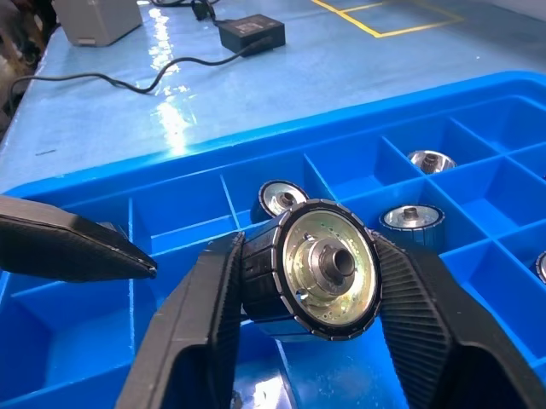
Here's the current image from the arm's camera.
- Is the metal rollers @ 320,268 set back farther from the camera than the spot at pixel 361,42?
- nope
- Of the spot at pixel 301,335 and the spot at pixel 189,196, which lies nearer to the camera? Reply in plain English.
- The spot at pixel 301,335 is closest.
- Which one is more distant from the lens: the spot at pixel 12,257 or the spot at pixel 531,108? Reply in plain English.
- Looks like the spot at pixel 531,108.
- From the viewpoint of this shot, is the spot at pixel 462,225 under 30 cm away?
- yep
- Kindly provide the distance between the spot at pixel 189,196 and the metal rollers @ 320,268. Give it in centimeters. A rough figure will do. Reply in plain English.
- 12 cm
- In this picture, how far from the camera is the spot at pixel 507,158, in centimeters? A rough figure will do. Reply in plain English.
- 20 cm from the camera.
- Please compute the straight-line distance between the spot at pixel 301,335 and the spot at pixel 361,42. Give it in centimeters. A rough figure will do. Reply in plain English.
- Approximately 47 cm.
